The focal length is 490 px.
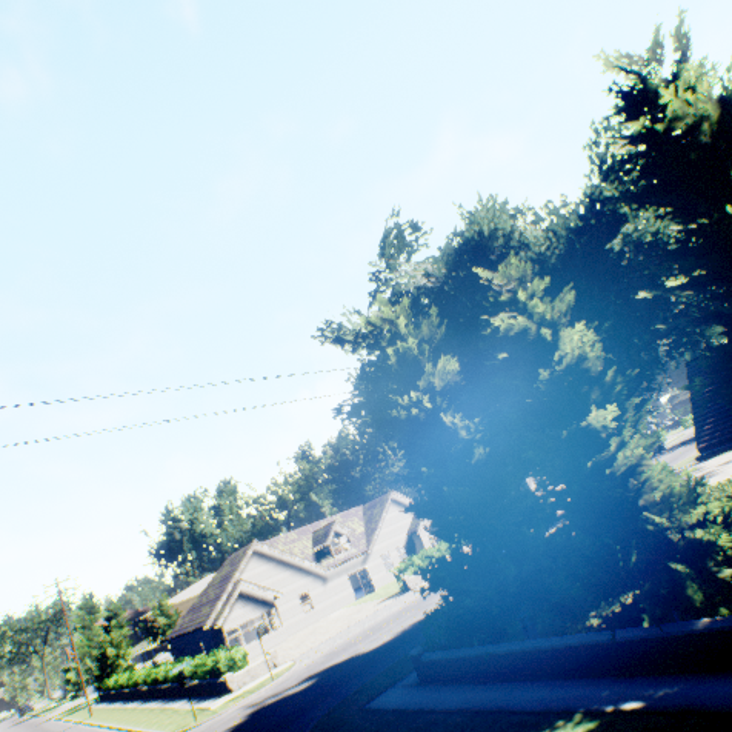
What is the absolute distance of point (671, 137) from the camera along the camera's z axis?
8.96 meters

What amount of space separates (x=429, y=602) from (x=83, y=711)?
43925 mm

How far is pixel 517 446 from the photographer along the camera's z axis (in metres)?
16.1

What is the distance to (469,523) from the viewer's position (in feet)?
41.0

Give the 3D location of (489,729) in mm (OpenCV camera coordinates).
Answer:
(2470, 7223, 8939)

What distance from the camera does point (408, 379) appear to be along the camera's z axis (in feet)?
46.6

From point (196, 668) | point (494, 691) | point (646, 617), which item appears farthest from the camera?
point (196, 668)

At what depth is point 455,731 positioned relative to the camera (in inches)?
374

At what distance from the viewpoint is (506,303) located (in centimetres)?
1162

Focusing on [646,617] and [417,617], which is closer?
[646,617]

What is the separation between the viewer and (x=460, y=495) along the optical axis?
12548mm

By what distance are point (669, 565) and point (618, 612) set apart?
4.92 ft

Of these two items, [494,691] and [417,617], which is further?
[417,617]

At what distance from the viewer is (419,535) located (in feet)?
153

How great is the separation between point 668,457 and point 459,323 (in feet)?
132

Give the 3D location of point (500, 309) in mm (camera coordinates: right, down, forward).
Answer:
(3417, -1353, 12239)

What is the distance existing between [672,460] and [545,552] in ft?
119

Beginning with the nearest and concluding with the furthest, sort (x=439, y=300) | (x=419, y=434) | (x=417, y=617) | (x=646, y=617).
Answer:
1. (x=646, y=617)
2. (x=419, y=434)
3. (x=439, y=300)
4. (x=417, y=617)

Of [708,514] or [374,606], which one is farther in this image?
[374,606]

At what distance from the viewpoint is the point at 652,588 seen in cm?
863

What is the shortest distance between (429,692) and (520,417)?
785 centimetres

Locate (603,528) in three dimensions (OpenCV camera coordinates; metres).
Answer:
(5.33, 3.63, 10.27)

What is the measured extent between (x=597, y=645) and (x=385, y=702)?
6865 mm
